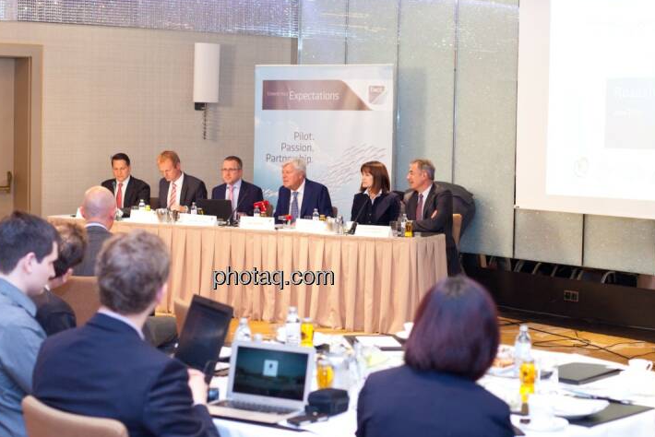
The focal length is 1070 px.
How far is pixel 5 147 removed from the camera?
1047 centimetres

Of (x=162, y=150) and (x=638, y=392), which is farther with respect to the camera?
(x=162, y=150)

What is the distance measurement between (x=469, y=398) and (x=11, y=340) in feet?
4.94

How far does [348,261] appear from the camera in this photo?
26.6ft

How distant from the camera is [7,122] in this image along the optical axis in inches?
412

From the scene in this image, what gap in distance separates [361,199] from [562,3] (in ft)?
7.08

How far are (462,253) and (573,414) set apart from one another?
6841mm

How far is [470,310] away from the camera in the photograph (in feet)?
8.21

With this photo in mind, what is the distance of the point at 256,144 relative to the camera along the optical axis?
11032 mm

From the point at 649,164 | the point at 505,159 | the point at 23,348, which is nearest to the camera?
the point at 23,348

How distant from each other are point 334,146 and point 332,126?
191mm

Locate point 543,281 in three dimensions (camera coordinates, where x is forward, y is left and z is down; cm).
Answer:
(955, -191, 56)

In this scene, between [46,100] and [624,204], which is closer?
[624,204]

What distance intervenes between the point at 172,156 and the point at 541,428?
6.71 meters

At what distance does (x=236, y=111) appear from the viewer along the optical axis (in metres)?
11.6

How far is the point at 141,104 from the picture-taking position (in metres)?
10.9

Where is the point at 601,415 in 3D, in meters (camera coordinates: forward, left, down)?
(3.36, -0.85, 0.61)

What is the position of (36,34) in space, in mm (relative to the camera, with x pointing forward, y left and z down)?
(10205, 2811, -1778)

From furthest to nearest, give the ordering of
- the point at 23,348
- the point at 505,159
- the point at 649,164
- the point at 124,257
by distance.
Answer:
the point at 505,159, the point at 649,164, the point at 23,348, the point at 124,257

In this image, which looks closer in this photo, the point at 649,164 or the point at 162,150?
the point at 649,164

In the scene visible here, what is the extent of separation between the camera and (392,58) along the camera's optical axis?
35.3 ft

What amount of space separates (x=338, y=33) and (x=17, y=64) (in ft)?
11.0

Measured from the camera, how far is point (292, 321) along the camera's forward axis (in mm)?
4086
